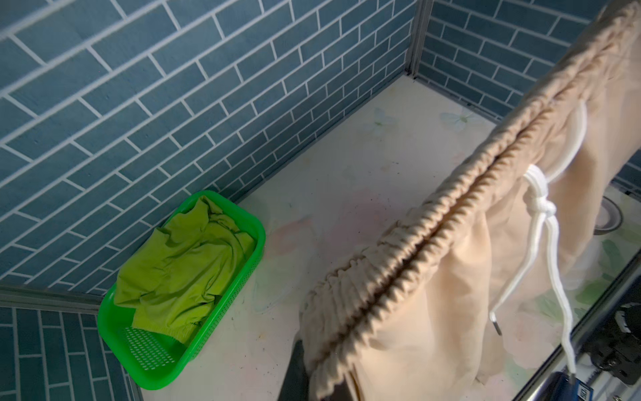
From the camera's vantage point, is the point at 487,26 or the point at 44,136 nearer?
the point at 44,136

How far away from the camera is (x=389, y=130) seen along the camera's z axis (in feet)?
2.32

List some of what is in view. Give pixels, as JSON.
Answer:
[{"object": "beige shorts", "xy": [433, 226]}]

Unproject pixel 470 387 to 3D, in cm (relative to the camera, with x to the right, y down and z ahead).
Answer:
(30.1, 30.1, 42.4)

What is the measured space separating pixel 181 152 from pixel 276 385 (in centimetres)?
51.9

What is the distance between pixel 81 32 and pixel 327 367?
19.43 inches

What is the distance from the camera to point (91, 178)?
1.398 ft

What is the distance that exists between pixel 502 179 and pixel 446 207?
2.7 centimetres

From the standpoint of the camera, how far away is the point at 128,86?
0.38m

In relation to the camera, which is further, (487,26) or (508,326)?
(487,26)

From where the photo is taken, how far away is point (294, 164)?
71.0 cm

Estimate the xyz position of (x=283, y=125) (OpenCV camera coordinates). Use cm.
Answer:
(-8.6, -24.8, 65.4)

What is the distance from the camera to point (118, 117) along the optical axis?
0.40m

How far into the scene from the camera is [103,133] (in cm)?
39.6

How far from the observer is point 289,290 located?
551mm

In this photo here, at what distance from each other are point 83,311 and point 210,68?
2.147 ft

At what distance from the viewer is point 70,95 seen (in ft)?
1.12
